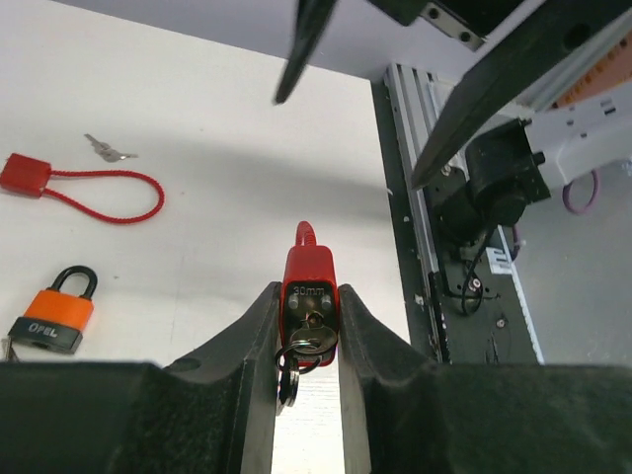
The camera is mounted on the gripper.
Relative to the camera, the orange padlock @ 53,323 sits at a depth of 29.1 centimetres.
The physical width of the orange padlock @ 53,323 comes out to 4.3 centimetres.
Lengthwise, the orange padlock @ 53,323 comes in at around 7.0 centimetres.
